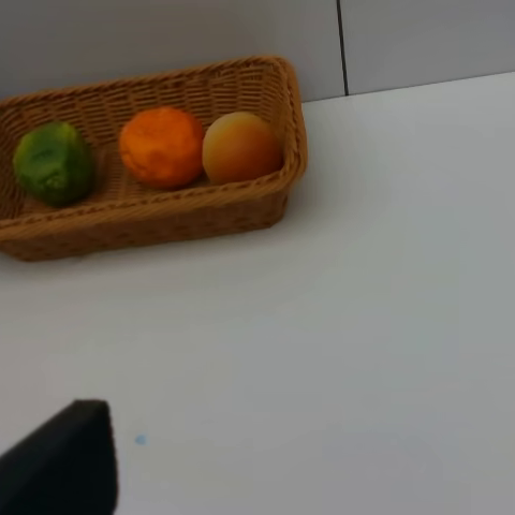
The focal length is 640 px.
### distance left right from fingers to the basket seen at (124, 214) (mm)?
Left by 151 millimeters.

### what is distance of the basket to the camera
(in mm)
489 millimeters.

